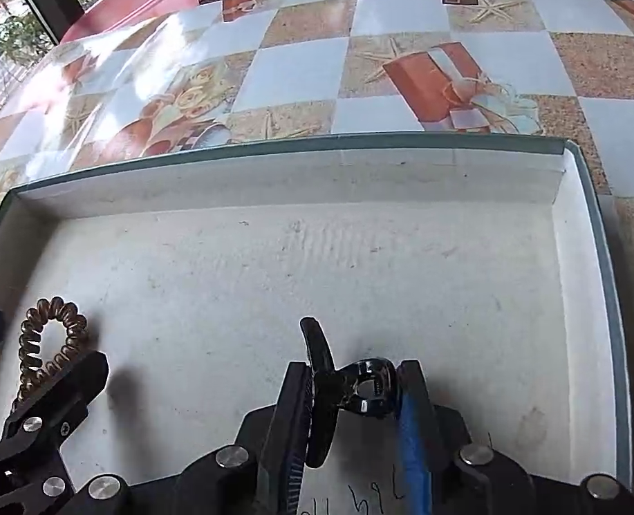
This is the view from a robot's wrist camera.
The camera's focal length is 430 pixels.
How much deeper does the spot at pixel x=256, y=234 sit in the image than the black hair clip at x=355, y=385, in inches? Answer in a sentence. Seen from the camera, the spot at pixel x=256, y=234 lies further off than the black hair clip at x=355, y=385 by about 2.5 inches.
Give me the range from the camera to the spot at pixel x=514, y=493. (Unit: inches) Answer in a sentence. The z-distance from the camera to the spot at pixel x=514, y=493 is 2.4 inches.
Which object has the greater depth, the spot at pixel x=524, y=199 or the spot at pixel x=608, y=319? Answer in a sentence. Of the spot at pixel x=524, y=199 and the spot at pixel x=608, y=319, the one farther from the camera is the spot at pixel x=524, y=199.
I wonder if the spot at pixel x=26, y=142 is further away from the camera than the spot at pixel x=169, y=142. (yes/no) yes
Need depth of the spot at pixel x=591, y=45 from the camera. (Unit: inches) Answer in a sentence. The camera sees the spot at pixel x=591, y=45 at a depth of 7.7 inches.
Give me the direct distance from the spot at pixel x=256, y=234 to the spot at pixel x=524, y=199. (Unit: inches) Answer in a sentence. In the real scene, the spot at pixel x=256, y=234 and the spot at pixel x=524, y=199 are separated by 4.3 inches, point to point.
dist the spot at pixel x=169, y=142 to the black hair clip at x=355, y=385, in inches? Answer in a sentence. A string stretched from the spot at pixel x=169, y=142 to the black hair clip at x=355, y=385 would measure 7.4 inches.
